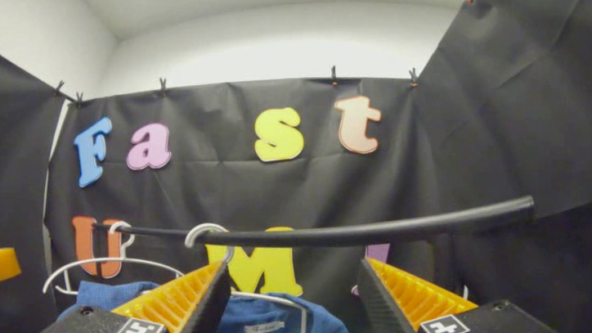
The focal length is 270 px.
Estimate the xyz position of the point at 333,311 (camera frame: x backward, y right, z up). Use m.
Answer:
(-0.734, 0.124, -0.543)

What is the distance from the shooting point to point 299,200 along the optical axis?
892mm

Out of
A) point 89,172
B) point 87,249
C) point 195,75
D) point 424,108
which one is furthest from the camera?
point 195,75

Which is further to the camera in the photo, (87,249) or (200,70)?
(200,70)

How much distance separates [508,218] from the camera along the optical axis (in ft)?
0.41

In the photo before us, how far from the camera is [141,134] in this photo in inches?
37.16

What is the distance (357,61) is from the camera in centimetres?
195.0

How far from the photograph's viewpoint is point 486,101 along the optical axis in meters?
0.58

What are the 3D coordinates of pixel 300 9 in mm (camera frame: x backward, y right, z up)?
(-2287, 56, 1871)

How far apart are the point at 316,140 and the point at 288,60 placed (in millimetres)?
1325

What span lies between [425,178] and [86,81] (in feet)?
9.84

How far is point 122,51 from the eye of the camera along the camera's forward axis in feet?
7.24

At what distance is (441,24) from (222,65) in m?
2.47

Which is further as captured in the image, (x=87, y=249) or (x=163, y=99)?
(x=163, y=99)

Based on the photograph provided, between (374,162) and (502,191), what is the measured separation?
0.50 m

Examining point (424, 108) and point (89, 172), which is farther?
point (424, 108)

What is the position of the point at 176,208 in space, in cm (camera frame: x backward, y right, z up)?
(-84.2, -42.1, -16.9)

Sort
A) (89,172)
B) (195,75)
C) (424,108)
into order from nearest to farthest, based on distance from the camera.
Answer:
(89,172) < (424,108) < (195,75)

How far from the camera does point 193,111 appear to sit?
1015 millimetres

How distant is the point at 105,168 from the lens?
2.824 feet

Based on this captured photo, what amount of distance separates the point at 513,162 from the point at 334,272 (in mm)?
652

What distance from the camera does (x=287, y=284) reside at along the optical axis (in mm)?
780

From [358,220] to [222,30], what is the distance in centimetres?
239.2
